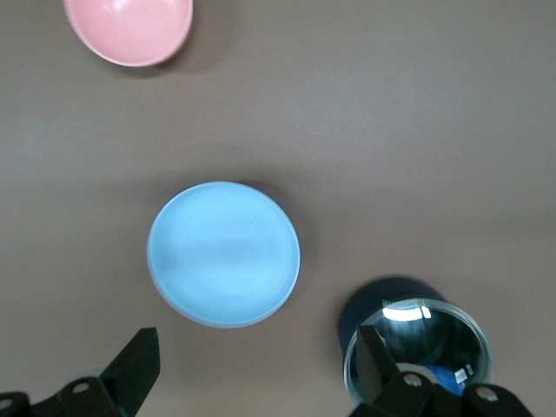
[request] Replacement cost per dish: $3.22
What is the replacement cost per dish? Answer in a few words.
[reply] $3.22 per dish
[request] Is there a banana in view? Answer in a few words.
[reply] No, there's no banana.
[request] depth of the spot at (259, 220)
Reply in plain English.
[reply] I'd estimate 429 mm.
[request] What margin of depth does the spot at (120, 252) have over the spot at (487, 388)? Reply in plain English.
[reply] Looks like 356 mm.
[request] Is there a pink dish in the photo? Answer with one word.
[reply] Yes
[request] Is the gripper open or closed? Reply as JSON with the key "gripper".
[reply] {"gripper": "open"}
